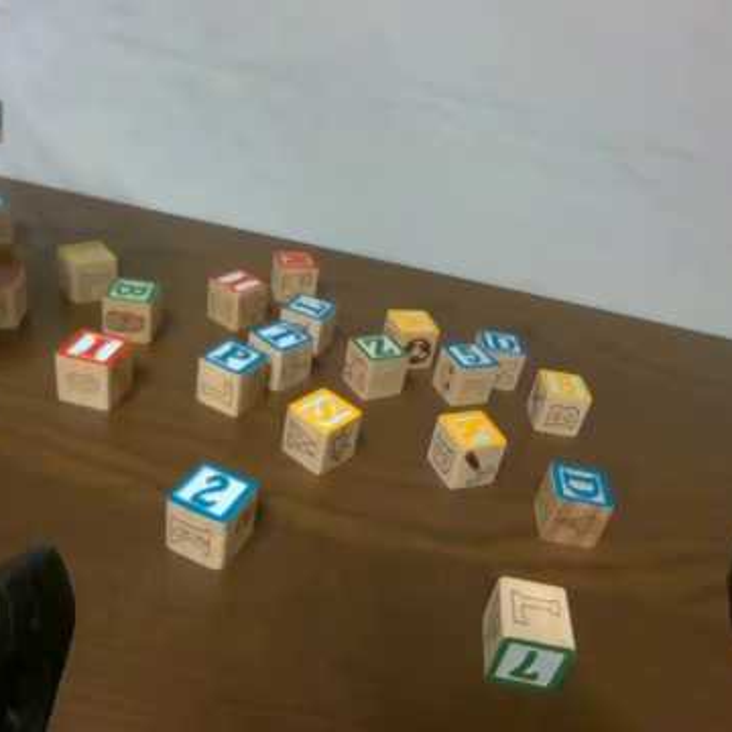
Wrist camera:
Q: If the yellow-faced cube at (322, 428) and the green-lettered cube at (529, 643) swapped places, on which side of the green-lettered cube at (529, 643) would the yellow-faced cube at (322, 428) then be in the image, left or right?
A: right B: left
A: A: right
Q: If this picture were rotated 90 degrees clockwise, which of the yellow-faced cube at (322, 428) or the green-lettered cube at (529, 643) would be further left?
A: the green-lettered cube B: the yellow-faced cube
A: A: the green-lettered cube
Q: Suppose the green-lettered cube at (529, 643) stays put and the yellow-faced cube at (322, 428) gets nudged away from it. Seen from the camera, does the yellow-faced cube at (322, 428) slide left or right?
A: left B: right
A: A: left
